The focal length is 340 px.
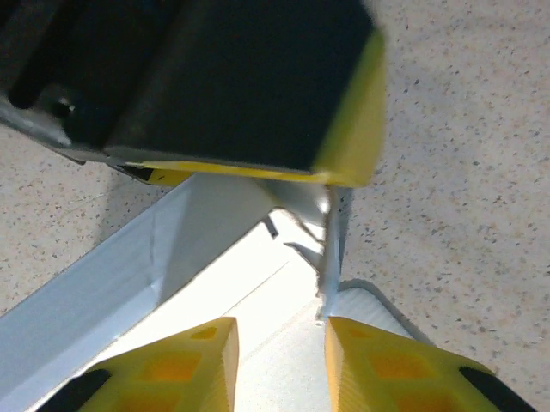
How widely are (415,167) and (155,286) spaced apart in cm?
19.6

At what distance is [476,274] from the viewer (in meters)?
0.193

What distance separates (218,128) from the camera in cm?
5.8

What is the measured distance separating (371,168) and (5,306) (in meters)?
0.293

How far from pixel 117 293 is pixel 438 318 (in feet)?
0.564

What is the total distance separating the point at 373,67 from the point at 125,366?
0.078 metres

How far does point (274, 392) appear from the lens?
189 millimetres

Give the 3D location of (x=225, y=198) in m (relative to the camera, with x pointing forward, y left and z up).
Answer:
(0.095, 0.014, 0.003)

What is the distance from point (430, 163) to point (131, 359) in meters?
0.217

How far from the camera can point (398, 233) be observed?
212 millimetres

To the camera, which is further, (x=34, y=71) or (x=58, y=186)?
(x=58, y=186)

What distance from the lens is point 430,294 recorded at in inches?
7.62

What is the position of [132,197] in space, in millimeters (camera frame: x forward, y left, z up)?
(268, 115, 9)

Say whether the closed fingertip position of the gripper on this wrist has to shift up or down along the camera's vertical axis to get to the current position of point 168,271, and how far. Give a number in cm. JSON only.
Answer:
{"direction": "up", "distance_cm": 1.8}

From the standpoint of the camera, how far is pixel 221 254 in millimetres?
91

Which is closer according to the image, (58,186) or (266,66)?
(266,66)

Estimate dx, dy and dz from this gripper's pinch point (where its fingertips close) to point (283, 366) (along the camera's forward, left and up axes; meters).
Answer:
(0.101, -0.003, -0.057)

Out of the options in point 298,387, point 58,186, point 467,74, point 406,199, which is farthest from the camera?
point 58,186

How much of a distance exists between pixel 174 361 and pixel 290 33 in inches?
2.75

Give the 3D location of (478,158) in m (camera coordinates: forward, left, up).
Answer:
(0.221, -0.134, 0.034)

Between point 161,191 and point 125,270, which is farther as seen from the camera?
point 161,191

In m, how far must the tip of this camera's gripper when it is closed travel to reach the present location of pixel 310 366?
0.114

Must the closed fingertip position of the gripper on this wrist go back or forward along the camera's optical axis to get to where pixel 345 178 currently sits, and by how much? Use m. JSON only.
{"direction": "back", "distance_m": 0.019}

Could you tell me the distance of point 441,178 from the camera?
22.1 centimetres

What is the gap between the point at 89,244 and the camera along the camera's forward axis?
0.258m

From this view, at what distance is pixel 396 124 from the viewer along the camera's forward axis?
0.805ft

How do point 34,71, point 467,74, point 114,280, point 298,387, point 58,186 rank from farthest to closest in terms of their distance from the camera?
point 58,186 → point 467,74 → point 298,387 → point 114,280 → point 34,71
